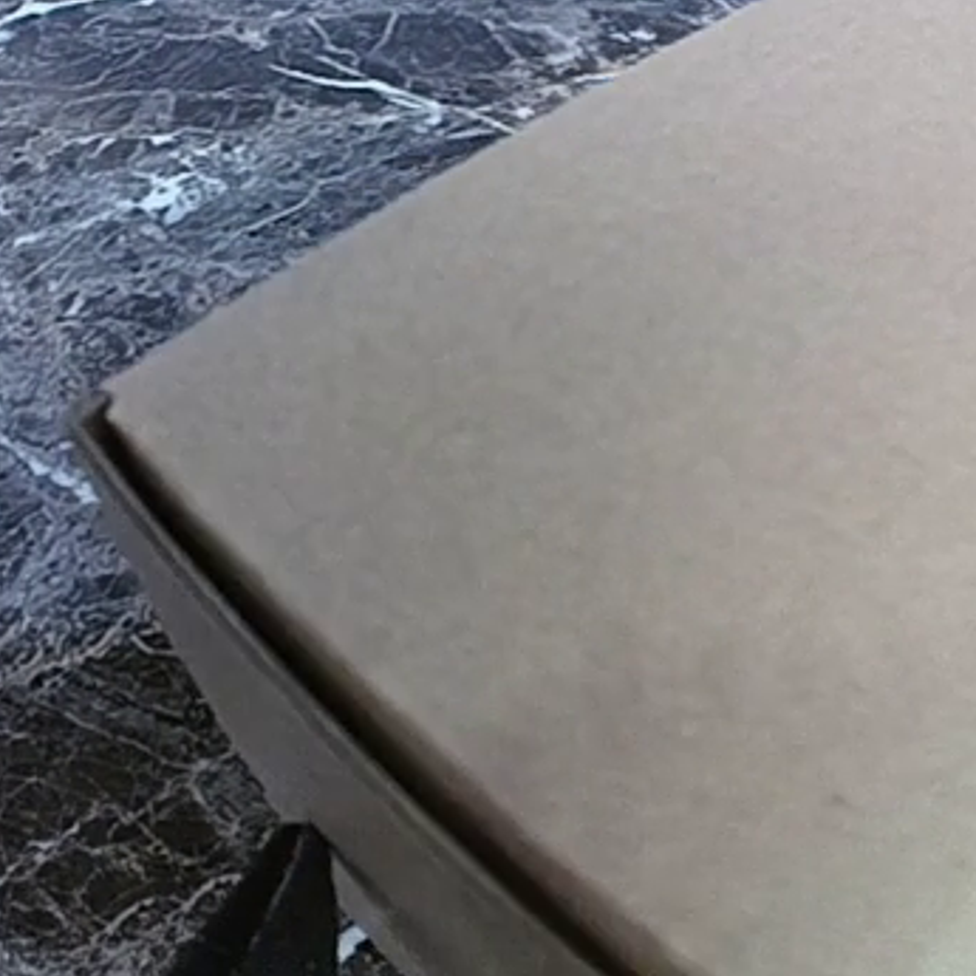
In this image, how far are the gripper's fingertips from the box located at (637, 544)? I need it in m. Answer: 0.048m
